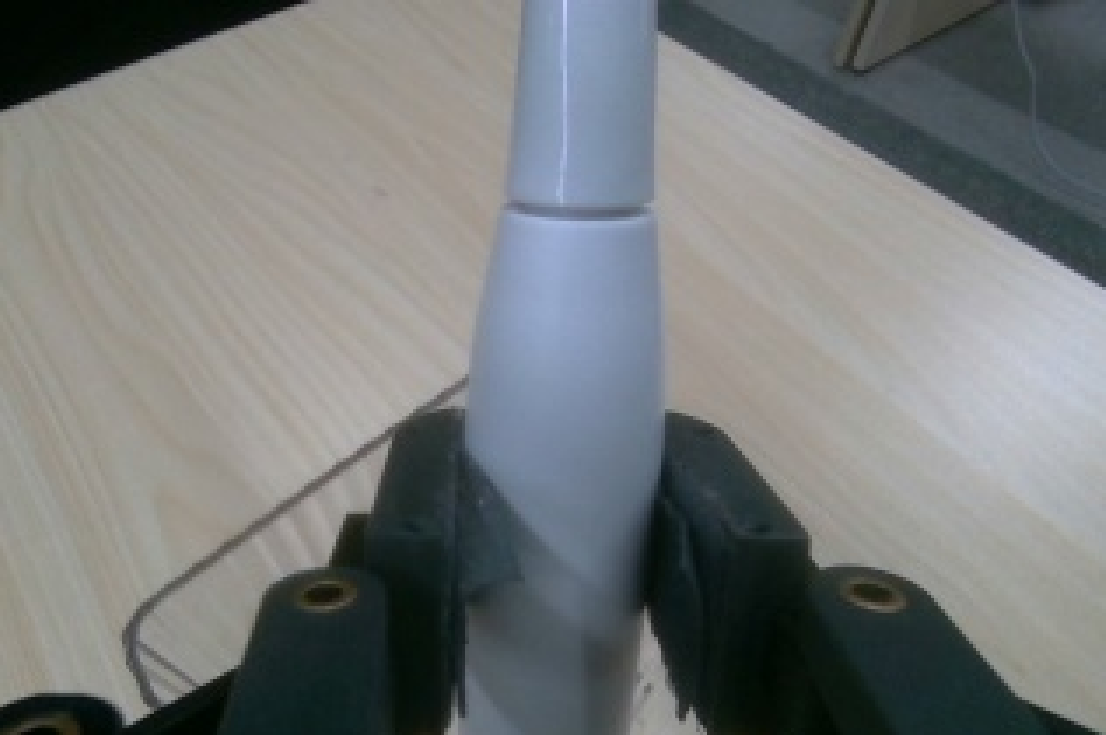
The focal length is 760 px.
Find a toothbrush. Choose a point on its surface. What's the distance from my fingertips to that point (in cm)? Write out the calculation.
Where the fingertips would meet: at (541, 463), depth ≈ 11.2 cm
Toothbrush: at (561, 421), depth ≈ 8.2 cm
Ahead = object depth − fingertip depth = 8.2 − 11.2 = -3.0 cm
Right of the fingertips ≈ 0.0 cm
Down from the fingertips ≈ -0.6 cm
Straight-line distance = √(ahead² + right² + down²) = √((-3.0)² + 0.0² + (-0.6)²) = 3.1 cm
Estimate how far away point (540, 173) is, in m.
0.08
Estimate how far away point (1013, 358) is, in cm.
29.6
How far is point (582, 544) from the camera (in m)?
0.09
